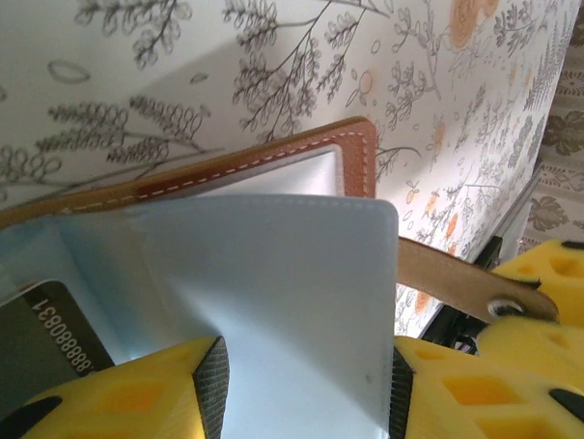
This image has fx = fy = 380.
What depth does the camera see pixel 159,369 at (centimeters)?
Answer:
Pixel 159,369 sits about 7.4 cm away.
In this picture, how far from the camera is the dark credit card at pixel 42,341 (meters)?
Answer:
Maybe 0.077 m.
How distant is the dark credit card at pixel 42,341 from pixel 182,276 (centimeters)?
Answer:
It's about 3.0 cm.
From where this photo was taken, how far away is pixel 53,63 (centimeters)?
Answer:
About 6.9 cm.
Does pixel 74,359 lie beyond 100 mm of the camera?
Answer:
No.
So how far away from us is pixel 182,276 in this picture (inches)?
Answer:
3.3 in, roughly.
